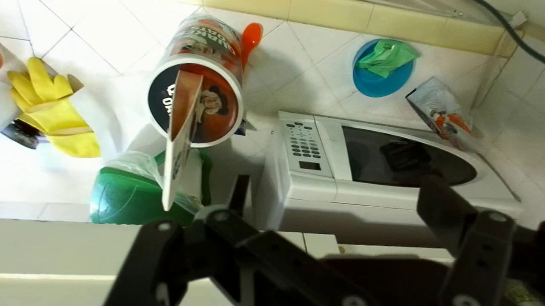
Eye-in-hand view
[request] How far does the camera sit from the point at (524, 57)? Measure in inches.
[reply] 25.0 in
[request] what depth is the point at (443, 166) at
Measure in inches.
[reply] 26.7 in
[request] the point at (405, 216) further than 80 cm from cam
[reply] no
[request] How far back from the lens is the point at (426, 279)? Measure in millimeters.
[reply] 87 mm
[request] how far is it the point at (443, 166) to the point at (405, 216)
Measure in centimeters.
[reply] 20.4 cm
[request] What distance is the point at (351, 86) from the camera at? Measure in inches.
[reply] 26.8 in
